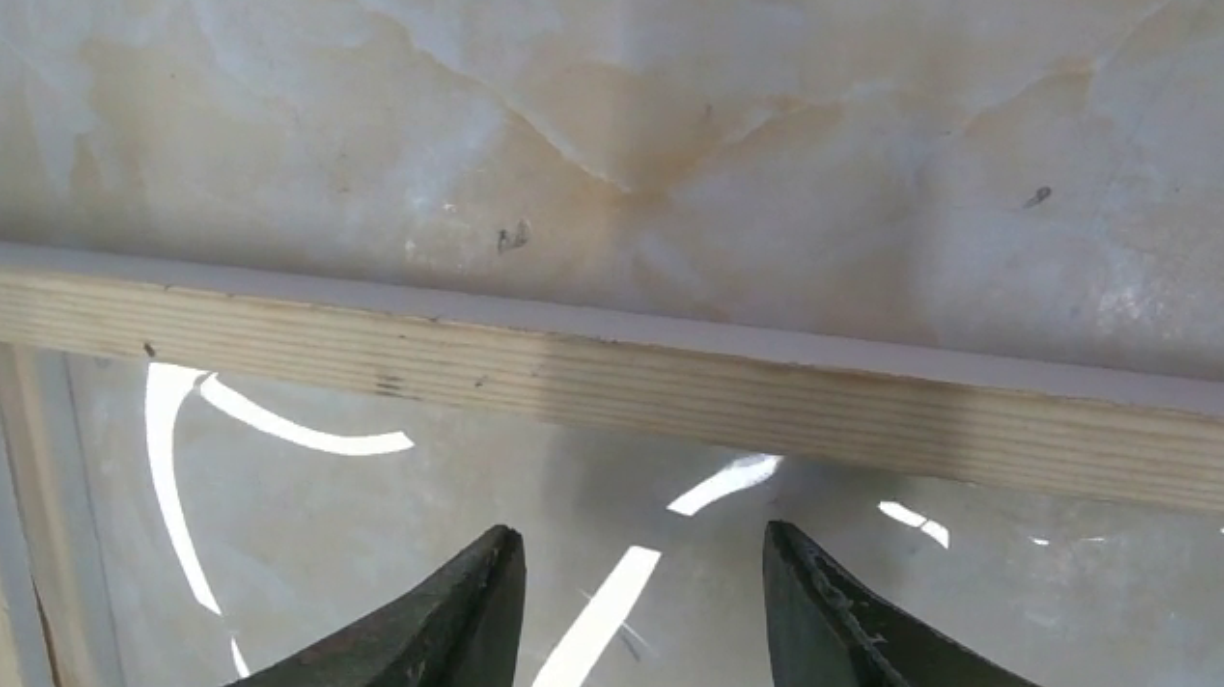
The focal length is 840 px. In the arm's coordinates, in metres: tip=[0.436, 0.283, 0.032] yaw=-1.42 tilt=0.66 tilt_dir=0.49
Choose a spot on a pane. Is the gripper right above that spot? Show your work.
Pane: pixel (1178, 616)
Where the gripper would land: (657, 519)
Gap right in the image ≈ 0.091 m
Gap up in the image ≈ -0.009 m
Image right, in the arm's axes = (cos(yaw), sin(yaw)) = (cos(-1.42), sin(-1.42)) = (0.150, -0.989)
Image up, in the arm's axes = (-sin(yaw), cos(yaw)) = (0.989, 0.150)
Move = gap right · image right + gap up · image up = 0.091 · (0.150, -0.989) + (-0.009) · (0.989, 0.150) = (0.005, -0.091) m
Goal = tip + move = (0.436, 0.283) + (0.005, -0.091) = (0.441, 0.192) m
Distance to move = √(0.005² + (-0.091)²) = 0.091 m
Lined up (within 0.02 m)? 0.091 ≥ 0.02, so no
